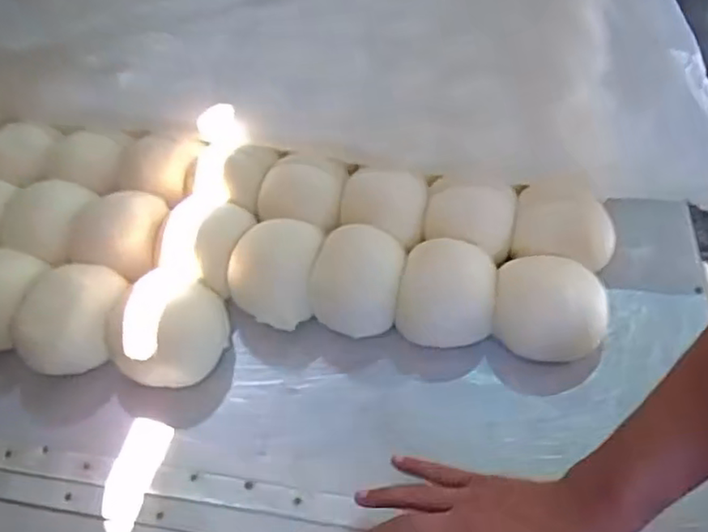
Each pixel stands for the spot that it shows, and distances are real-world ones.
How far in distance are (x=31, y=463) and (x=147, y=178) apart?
0.321 metres

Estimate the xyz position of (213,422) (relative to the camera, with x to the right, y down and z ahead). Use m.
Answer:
(-0.126, 0.140, 0.558)

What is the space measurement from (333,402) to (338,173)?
0.245m

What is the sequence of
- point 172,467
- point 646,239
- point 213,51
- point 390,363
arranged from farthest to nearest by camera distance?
point 213,51
point 646,239
point 390,363
point 172,467

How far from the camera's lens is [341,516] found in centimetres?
49.7

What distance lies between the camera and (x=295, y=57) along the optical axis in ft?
2.491

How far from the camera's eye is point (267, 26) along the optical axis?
797mm

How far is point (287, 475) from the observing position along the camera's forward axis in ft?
1.716

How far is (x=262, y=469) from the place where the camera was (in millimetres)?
527

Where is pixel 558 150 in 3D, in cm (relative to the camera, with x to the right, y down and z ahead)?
(22.4, -12.7, 68.4)

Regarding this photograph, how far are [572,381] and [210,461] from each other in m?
0.326

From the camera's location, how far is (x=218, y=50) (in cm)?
79.5

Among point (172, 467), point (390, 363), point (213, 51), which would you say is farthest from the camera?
point (213, 51)

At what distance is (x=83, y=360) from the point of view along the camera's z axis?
59.1cm

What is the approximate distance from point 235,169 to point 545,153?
341 mm

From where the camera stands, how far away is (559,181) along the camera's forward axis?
0.641 meters

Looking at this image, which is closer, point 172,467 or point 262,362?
point 172,467

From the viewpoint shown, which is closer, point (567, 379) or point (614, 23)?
point (567, 379)

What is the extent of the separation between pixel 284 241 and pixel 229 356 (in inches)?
4.93

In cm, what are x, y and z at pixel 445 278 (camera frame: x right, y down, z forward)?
(8.9, 1.2, 61.1)

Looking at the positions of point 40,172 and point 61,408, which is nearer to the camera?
point 61,408

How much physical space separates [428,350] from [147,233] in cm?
32.3

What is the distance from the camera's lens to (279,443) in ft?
1.780
